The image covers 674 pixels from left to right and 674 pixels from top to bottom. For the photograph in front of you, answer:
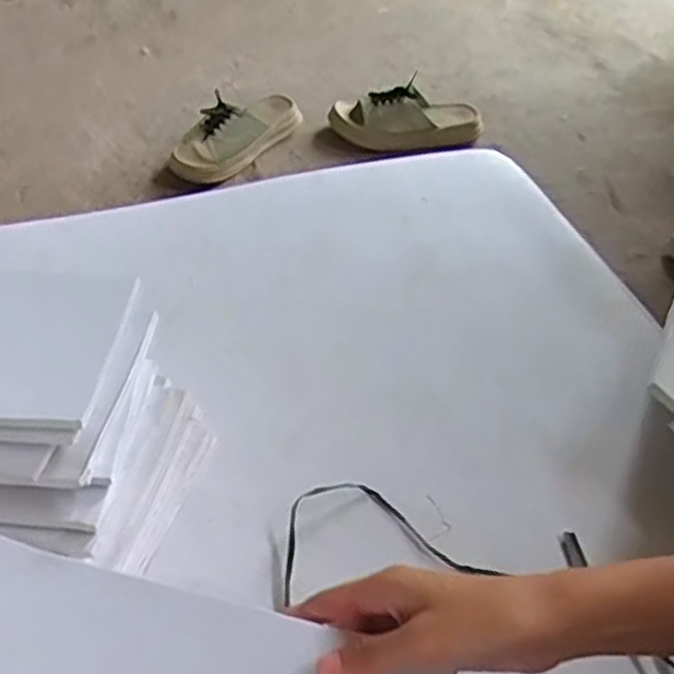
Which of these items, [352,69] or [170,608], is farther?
[352,69]

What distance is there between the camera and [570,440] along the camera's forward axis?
70.5 centimetres

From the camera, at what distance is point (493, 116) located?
4.072 ft

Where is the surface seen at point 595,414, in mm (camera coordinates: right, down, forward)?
(252, 76, 725)

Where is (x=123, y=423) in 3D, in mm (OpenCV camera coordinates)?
(-164, 66, 570)

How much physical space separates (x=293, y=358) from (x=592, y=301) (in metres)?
0.34

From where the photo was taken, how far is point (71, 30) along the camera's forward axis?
4.753 feet

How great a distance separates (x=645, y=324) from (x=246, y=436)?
0.45 metres

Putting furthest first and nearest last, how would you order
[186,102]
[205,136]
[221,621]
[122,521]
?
[186,102] > [205,136] > [122,521] > [221,621]

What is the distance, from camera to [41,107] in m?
1.25

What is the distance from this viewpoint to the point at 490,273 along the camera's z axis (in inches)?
33.34

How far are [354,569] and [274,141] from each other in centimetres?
73.7

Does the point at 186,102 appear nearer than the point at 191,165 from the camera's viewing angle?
No

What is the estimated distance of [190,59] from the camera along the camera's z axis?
136.6 cm

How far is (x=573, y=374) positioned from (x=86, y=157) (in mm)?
810

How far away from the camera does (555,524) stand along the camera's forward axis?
66.1cm

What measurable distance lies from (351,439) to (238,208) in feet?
1.11

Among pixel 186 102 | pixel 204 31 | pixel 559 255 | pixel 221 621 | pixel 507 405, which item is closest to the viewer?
pixel 221 621

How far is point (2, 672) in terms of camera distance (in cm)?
36.4

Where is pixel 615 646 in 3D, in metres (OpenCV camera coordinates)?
(0.130, 0.144, 0.345)

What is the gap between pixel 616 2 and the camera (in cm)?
165.5

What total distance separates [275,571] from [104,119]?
0.89m

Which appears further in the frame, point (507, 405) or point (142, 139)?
point (142, 139)
